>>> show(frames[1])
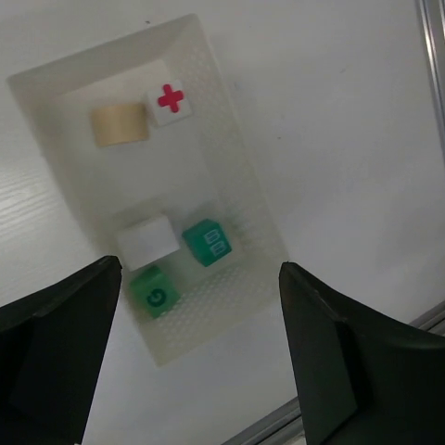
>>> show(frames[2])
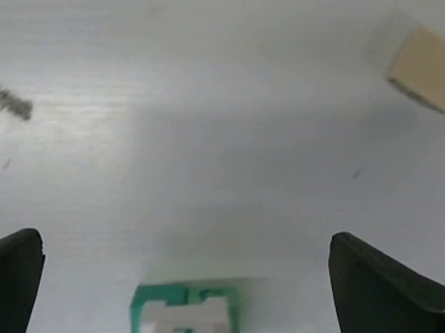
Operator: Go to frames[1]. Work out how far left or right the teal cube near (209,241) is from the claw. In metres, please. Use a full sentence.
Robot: I need to move sideways to line up with the teal cube near (209,241), and the move is 0.002 meters to the right.
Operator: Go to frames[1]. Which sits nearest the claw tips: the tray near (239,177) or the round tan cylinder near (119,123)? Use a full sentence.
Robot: The fingertips lie closer to one of the tray near (239,177) and the round tan cylinder near (119,123): the tray.
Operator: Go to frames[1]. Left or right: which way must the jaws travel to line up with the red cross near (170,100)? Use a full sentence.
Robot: To grasp the red cross near (170,100), the jaws have to slide left.
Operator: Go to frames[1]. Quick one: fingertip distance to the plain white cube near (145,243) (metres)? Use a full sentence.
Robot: Measured from the fingertips, the plain white cube near (145,243) is 0.162 meters away.
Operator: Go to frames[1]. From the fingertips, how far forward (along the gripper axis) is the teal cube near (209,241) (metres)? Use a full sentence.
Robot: For the fingertips to be even with the teal cube near (209,241), the arm must advance 0.106 meters.
